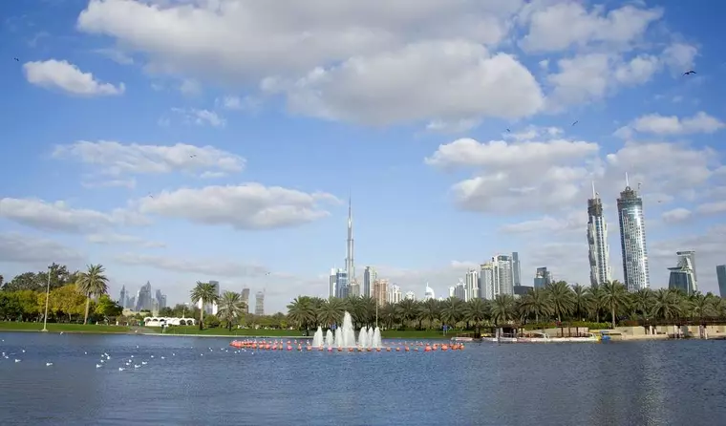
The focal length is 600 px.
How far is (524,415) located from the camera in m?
28.8

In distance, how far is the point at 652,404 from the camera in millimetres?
32344

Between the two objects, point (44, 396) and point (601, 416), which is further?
point (44, 396)

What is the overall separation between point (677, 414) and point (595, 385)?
11.5 metres

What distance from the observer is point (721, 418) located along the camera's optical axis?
2797 centimetres

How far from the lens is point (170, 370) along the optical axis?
2040 inches

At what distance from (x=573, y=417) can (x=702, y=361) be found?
43.6 metres

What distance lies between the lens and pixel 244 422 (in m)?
26.6

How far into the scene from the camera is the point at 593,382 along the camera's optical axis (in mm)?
42531

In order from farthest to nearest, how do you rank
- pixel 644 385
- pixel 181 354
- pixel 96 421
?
pixel 181 354 → pixel 644 385 → pixel 96 421

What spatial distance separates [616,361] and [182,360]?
4479 cm

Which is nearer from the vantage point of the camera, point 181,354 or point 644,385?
point 644,385

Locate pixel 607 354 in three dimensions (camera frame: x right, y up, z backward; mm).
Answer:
(29604, -17206, -73062)

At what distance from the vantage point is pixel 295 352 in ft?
258

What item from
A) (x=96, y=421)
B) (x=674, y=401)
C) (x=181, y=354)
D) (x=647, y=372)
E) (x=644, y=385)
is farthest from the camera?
(x=181, y=354)

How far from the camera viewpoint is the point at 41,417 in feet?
89.7

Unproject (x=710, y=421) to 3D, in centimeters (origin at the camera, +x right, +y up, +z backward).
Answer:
(1576, -947, -2734)

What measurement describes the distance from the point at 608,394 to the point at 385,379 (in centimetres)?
1596

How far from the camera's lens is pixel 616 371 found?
169ft

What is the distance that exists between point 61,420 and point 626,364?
5059 cm

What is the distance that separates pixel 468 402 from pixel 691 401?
12.5 m

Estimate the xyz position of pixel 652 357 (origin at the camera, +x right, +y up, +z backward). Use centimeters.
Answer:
(3273, -1634, -6800)

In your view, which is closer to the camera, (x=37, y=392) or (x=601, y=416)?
(x=601, y=416)
